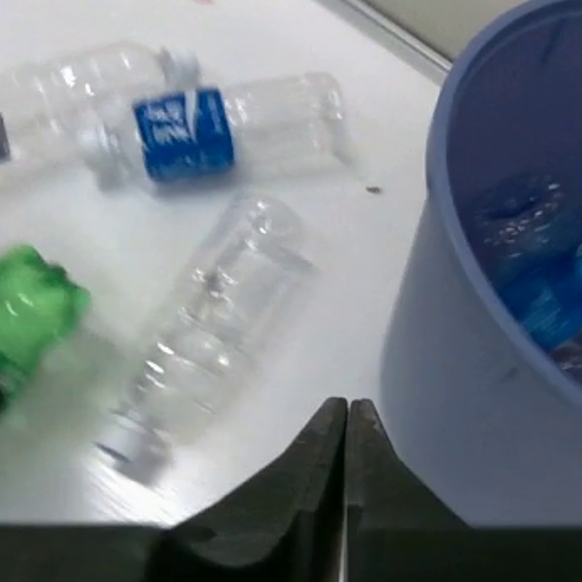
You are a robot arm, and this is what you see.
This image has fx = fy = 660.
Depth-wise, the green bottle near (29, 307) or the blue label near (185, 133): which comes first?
The green bottle sits closer.
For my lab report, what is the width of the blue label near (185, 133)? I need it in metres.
Roughly 0.065 metres.
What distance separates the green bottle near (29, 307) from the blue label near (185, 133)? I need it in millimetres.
Around 187 millimetres.
